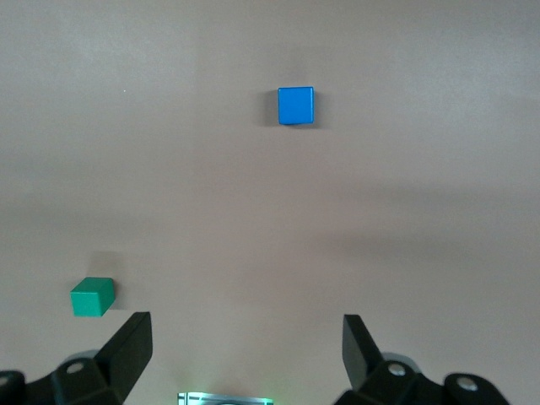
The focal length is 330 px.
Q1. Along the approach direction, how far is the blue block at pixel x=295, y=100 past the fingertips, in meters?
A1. 0.309 m.

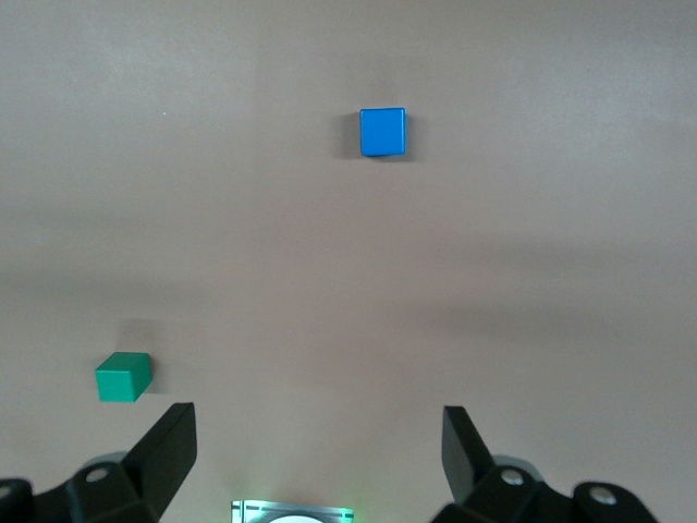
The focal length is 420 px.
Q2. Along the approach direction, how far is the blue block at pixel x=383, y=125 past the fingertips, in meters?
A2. 0.317 m.

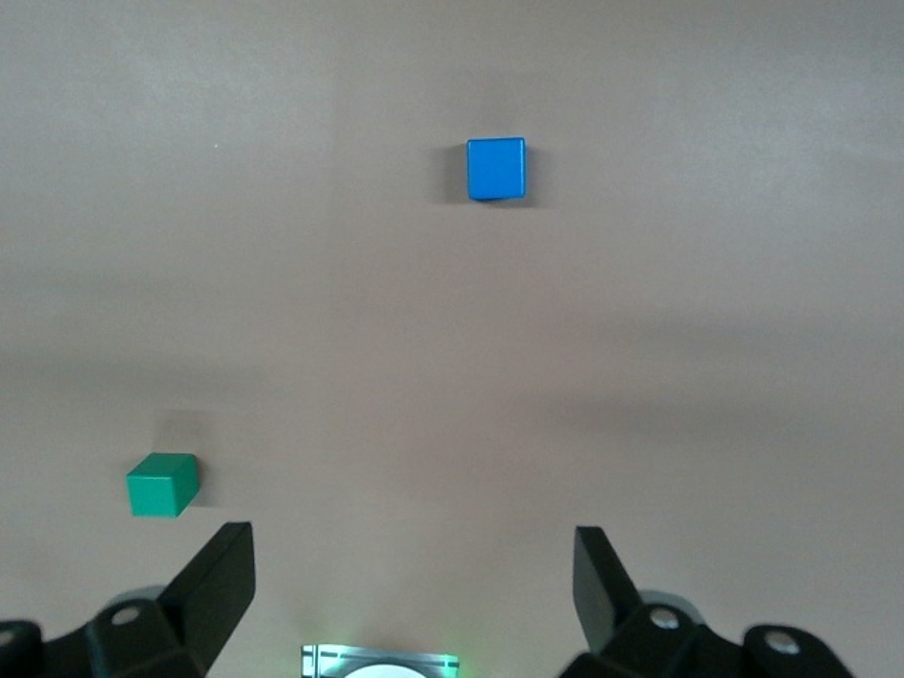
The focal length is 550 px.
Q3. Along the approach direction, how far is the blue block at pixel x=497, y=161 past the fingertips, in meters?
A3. 0.323 m.

